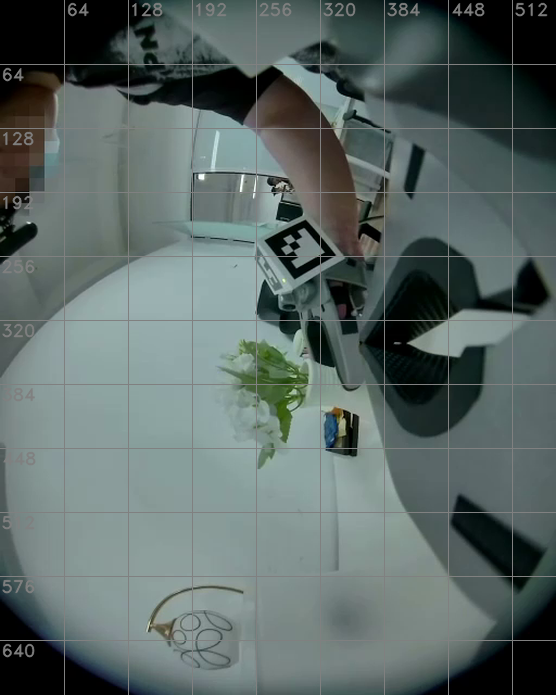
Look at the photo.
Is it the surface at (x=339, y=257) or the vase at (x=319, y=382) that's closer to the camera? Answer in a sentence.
Between the surface at (x=339, y=257) and the vase at (x=319, y=382), the one closer to the camera is the surface at (x=339, y=257).
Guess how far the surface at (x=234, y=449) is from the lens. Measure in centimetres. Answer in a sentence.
From the viewpoint of this photo, the surface at (x=234, y=449) is 41.1 centimetres away.
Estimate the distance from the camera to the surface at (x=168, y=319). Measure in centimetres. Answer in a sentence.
The estimated depth of the surface at (x=168, y=319) from the camera is 73.1 centimetres.
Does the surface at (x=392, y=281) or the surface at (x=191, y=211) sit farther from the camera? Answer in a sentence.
Out of the surface at (x=392, y=281) and the surface at (x=191, y=211), the one further from the camera is the surface at (x=191, y=211).
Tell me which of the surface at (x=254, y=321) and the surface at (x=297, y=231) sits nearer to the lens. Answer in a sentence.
Between the surface at (x=254, y=321) and the surface at (x=297, y=231), the one closer to the camera is the surface at (x=297, y=231).
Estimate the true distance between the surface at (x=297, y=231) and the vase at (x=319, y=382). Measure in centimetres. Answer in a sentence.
Measured point to point, the surface at (x=297, y=231) and the vase at (x=319, y=382) are 15.7 centimetres apart.
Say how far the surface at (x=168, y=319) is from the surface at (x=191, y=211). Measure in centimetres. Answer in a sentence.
The real-world distance between the surface at (x=168, y=319) and the surface at (x=191, y=211) is approximately 142.6 centimetres.
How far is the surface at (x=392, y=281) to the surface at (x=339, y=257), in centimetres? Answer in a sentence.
From the surface at (x=392, y=281) to the surface at (x=339, y=257) it is 9.7 centimetres.
